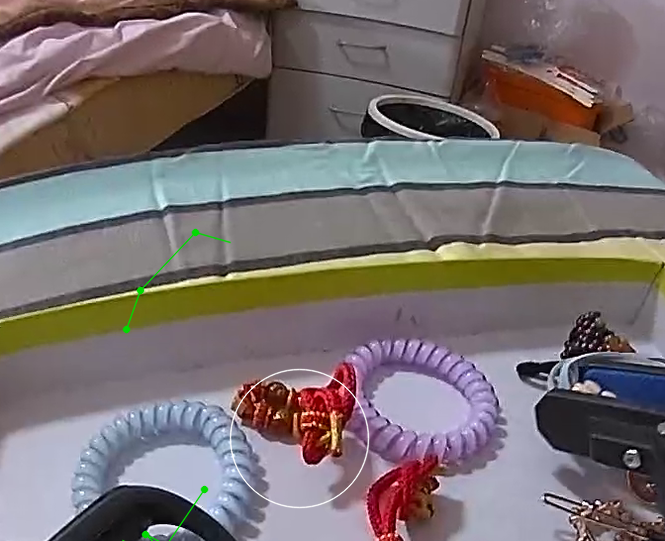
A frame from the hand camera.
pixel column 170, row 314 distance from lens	188mm
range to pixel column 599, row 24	1382mm
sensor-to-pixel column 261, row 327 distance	199mm
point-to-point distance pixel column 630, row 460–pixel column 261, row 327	121mm
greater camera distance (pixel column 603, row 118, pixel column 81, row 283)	pixel column 603, row 118
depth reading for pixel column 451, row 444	174mm
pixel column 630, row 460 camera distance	136mm
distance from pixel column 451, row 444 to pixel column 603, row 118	1452mm
